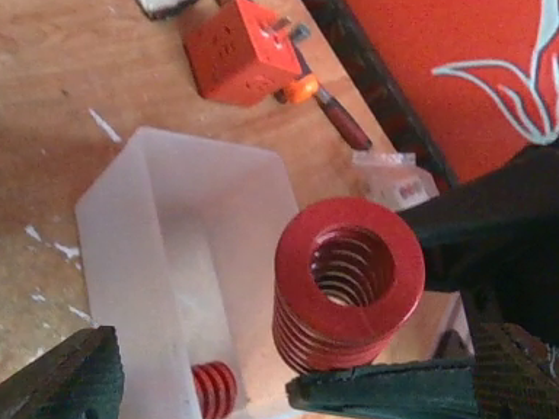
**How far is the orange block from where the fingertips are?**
34 cm

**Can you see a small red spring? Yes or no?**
Yes

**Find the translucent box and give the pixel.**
(x=188, y=261)

